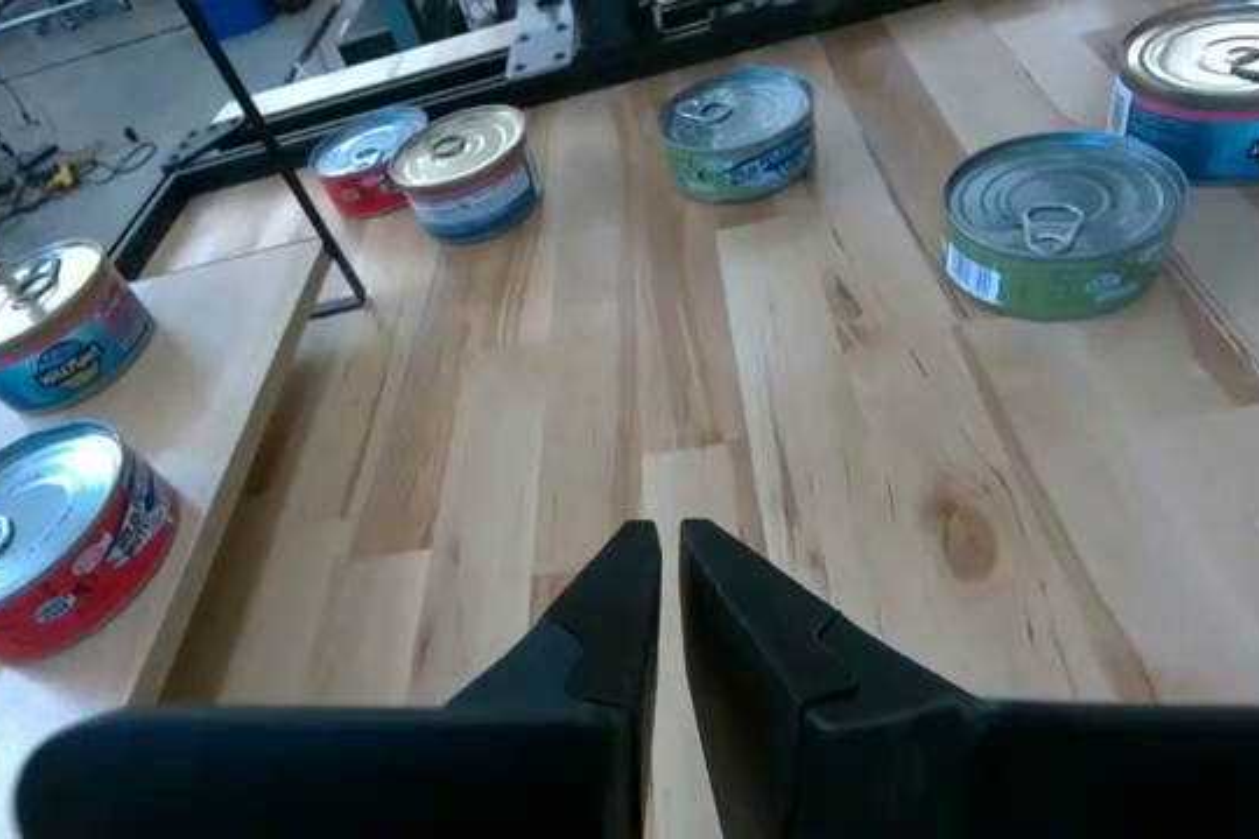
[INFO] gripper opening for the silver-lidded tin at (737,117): 0.08m
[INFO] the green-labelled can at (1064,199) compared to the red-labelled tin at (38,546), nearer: the red-labelled tin
